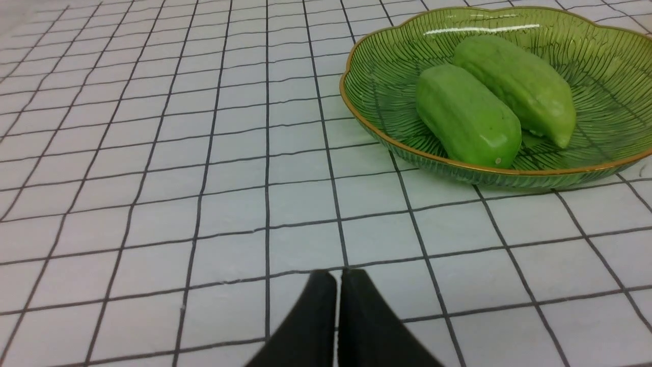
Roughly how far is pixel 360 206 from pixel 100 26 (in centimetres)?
47.5

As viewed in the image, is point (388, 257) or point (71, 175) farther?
point (71, 175)

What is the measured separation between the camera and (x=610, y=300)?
24.0 centimetres

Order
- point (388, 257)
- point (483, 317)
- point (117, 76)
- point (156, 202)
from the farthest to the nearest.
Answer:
point (117, 76) > point (156, 202) > point (388, 257) > point (483, 317)

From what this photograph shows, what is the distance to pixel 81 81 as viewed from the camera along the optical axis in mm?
482

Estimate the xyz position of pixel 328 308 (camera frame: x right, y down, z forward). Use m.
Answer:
(0.000, 0.024, 0.095)

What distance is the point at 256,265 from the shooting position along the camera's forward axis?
0.277 m

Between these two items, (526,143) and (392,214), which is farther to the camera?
(526,143)

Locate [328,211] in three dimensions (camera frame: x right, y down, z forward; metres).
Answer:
(0.000, 0.015, 0.307)

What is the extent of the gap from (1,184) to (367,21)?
0.394m

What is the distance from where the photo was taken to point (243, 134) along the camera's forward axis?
383 millimetres

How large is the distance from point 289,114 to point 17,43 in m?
0.415

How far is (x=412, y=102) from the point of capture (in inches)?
15.47

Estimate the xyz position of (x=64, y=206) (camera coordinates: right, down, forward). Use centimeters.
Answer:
(-19.0, 1.3, 33.4)

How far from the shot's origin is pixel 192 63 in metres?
0.489

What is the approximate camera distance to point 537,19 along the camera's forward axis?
1.354ft

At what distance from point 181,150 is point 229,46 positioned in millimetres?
187

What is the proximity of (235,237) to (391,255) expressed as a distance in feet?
0.330

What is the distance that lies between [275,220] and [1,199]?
0.707ft

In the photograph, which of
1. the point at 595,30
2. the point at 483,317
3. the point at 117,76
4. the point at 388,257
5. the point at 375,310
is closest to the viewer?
the point at 375,310

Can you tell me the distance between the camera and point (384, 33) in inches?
16.43

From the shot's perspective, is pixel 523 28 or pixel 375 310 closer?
pixel 375 310

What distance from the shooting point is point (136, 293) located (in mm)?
270
